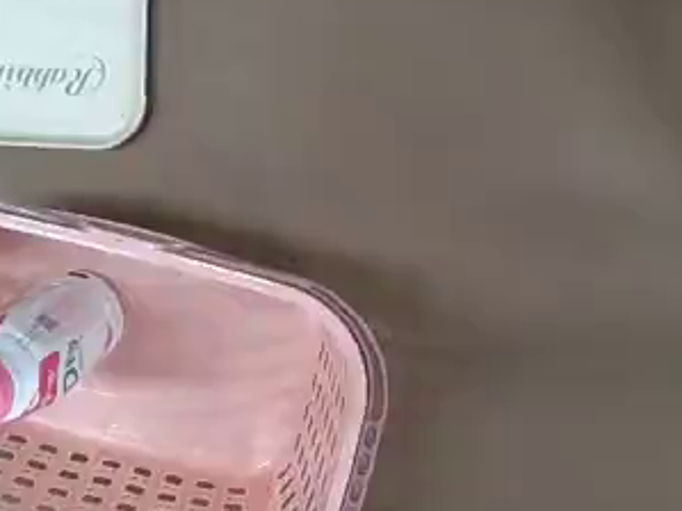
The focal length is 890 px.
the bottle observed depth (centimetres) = 43.9
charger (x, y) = not found
